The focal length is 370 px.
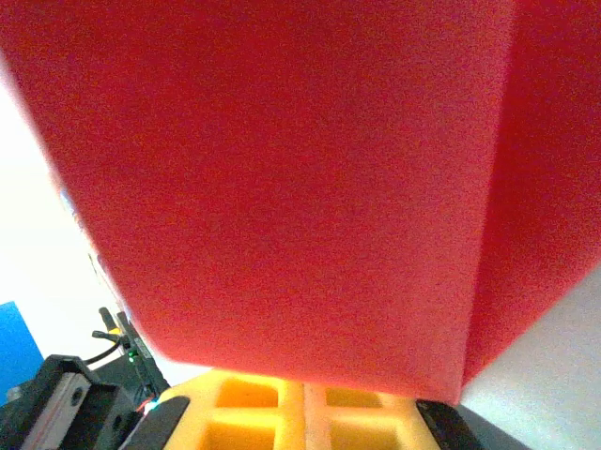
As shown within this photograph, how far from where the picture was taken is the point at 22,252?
585 millimetres

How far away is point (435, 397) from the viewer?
0.06 m

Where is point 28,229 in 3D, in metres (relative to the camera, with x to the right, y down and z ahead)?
(-0.430, 0.007, 0.581)

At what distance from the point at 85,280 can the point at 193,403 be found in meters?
0.71

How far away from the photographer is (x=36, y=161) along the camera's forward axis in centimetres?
56.3

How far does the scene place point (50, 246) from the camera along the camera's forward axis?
0.61 metres

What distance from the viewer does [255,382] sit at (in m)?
0.07

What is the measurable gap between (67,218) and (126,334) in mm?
250

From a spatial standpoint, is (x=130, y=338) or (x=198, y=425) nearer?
(x=198, y=425)

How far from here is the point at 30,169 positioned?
560 mm

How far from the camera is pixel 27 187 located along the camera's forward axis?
1.855 ft

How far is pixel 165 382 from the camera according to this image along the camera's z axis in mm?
408

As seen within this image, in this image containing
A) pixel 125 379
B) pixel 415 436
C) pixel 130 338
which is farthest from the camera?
pixel 130 338

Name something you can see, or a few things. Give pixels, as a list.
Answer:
- paper [283,187]

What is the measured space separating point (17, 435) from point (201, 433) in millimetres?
91

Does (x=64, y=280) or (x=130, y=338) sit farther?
(x=64, y=280)

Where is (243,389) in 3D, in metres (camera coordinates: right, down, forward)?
(-0.011, 0.033, 0.073)

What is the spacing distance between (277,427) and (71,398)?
0.345 ft
